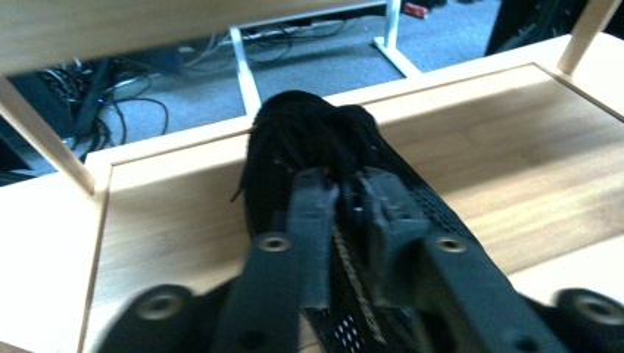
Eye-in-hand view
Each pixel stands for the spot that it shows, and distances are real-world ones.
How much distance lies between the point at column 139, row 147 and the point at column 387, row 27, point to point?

Measured point to point, the point at column 139, row 147 and the point at column 387, row 27 are 1.505 m apart.

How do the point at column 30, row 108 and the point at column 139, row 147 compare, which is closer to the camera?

The nearer to the camera, of the point at column 30, row 108 and the point at column 139, row 147, is the point at column 30, row 108.

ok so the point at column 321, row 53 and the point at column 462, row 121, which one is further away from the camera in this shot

Between the point at column 321, row 53 and the point at column 462, row 121, the more distant from the lens is the point at column 321, row 53.

